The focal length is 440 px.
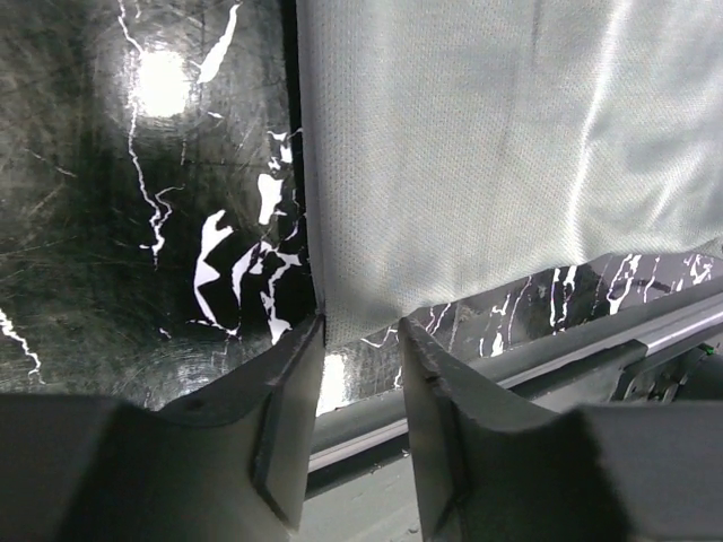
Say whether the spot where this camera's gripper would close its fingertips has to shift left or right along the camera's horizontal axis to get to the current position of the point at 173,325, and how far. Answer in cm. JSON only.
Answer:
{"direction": "left", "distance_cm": 5.2}

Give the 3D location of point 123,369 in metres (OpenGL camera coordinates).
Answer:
(-0.067, -0.027, -0.123)

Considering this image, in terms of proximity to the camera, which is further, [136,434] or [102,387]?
[102,387]

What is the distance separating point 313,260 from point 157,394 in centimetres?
6.2

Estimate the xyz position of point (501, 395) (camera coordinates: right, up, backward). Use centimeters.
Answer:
(2.6, -2.3, -8.4)

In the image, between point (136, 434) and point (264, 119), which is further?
point (264, 119)

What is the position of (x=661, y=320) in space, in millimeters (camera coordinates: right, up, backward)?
(234, -35, -343)

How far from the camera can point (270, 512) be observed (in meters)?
0.071

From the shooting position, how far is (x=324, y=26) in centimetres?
11.1

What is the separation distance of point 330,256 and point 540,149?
0.311 feet

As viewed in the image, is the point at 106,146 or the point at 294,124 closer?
the point at 106,146

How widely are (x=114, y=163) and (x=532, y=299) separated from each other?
0.617 feet

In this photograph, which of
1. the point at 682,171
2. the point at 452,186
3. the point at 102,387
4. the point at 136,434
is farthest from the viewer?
the point at 682,171

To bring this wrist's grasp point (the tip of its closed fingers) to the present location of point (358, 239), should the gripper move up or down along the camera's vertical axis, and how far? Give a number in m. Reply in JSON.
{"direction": "up", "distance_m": 0.030}

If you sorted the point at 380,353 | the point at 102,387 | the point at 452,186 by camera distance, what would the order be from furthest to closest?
1. the point at 380,353
2. the point at 452,186
3. the point at 102,387

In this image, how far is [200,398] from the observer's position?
0.079 m

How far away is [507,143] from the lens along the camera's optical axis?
0.524 feet

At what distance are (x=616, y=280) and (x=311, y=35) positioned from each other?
22.9cm

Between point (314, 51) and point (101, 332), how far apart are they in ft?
0.303

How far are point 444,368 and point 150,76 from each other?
0.309 ft

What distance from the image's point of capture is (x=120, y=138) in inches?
3.98

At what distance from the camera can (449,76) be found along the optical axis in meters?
0.138

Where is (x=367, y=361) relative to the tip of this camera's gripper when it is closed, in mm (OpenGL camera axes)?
(4, -15, -24)

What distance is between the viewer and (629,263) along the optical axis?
261mm

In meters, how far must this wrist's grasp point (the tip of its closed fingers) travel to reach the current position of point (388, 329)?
0.026

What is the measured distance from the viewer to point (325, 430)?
0.180 metres

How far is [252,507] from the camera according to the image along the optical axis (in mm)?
64
